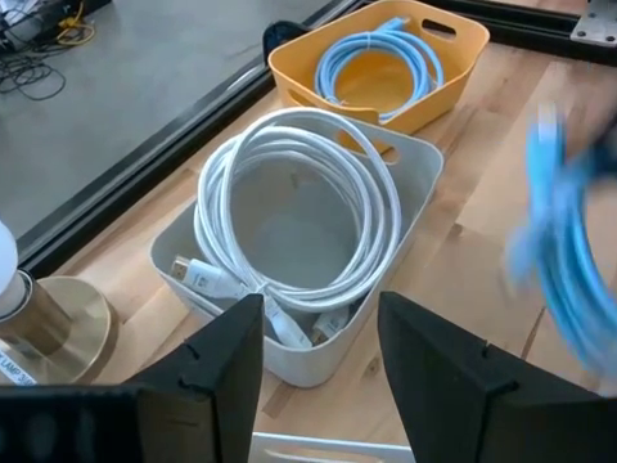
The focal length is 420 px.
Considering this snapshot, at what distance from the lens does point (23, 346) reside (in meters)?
0.273

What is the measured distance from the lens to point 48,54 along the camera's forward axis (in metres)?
2.563

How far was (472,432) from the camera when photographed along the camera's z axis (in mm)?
63

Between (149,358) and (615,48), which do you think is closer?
(149,358)

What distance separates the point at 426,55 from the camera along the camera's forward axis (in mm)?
470

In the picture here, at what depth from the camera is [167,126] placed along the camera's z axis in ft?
6.625

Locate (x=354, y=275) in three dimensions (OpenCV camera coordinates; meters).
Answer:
(0.032, 0.032, 0.298)

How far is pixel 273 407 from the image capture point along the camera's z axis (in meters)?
0.286

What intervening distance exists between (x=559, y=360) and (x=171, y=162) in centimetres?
39.6

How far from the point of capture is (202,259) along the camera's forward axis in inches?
12.28

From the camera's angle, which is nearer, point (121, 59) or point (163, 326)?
point (163, 326)

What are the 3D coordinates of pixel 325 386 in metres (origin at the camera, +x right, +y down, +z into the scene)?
(0.012, 0.110, 0.294)

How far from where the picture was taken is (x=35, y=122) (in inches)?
82.41

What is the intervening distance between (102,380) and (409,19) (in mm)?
491

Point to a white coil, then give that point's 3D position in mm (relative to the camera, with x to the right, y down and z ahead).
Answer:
(298, 212), at (-10, -17, 391)

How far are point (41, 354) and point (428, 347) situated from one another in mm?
307

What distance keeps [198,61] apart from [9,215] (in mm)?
1338

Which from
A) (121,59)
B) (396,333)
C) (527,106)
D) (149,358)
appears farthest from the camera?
(121,59)
